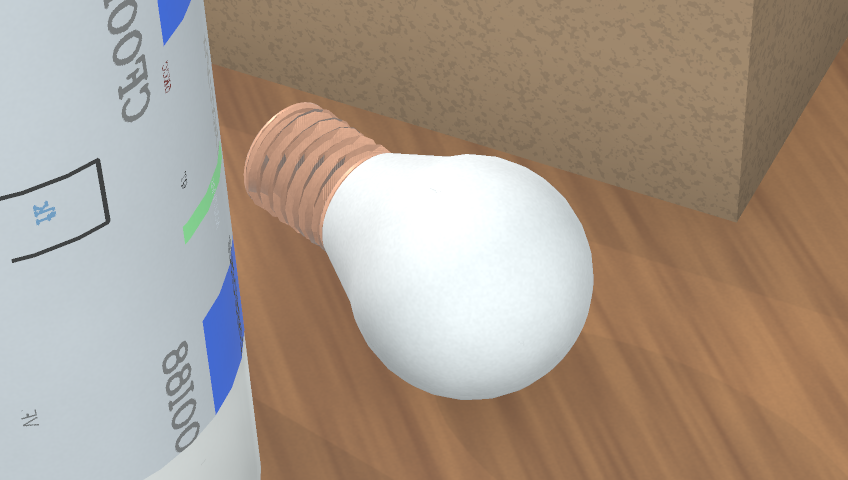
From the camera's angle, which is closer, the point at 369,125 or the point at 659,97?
the point at 659,97

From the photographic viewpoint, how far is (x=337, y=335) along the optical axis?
0.501 meters

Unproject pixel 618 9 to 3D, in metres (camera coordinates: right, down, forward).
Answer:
(0.041, -0.049, 0.499)

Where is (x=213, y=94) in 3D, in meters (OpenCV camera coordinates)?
(-0.036, -0.025, 0.405)

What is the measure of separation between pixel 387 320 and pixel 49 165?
0.369ft

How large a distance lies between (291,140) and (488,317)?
69 mm

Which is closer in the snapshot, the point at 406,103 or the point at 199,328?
the point at 199,328

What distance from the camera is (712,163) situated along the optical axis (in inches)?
20.25

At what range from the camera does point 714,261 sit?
514mm

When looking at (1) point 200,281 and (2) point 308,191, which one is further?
(2) point 308,191

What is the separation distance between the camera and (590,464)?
1.548 feet

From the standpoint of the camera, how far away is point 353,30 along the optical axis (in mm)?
540

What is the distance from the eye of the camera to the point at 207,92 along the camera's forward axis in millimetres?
396

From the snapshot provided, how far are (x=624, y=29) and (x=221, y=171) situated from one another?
0.401 ft

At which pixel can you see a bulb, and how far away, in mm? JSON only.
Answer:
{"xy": [432, 251], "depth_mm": 454}

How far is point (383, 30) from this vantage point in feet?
1.758

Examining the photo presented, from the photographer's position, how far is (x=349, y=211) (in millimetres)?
475

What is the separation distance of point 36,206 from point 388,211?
4.33 inches
